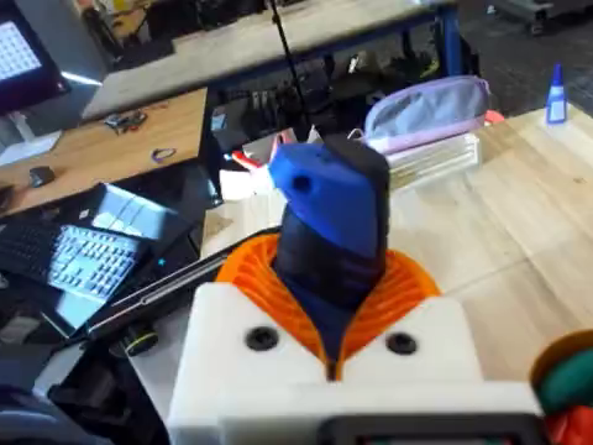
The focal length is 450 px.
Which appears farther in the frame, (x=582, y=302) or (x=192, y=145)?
(x=192, y=145)

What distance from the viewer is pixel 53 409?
1.406 ft

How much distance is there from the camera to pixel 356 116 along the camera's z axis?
2762 mm

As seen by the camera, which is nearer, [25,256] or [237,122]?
[25,256]

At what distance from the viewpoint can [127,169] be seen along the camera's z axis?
4.827 feet

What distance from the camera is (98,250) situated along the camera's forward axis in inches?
34.20

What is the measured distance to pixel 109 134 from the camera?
1.773 m

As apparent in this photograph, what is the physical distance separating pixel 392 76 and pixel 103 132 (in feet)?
5.373

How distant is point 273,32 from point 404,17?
2.271ft

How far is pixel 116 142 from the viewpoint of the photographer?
1683 millimetres

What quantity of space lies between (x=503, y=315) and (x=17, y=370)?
528 millimetres

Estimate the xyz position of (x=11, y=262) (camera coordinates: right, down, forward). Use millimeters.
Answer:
(-563, 79, 930)

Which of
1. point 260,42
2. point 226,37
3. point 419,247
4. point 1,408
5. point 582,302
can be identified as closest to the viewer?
point 1,408

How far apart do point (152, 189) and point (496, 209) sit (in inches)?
43.36

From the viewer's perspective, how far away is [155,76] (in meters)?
2.305

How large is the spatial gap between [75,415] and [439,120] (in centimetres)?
68.2

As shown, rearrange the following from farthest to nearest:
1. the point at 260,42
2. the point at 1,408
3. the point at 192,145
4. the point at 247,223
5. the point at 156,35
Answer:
the point at 156,35 > the point at 260,42 > the point at 192,145 > the point at 247,223 > the point at 1,408

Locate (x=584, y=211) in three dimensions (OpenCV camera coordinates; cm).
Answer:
(42.3, -1.5, 64.0)

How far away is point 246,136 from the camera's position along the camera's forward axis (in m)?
2.652

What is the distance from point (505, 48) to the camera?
10.244 feet

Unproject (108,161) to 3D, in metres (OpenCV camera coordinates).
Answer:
(-0.637, -0.208, 1.570)

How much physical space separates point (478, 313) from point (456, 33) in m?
1.894

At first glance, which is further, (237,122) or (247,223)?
(237,122)
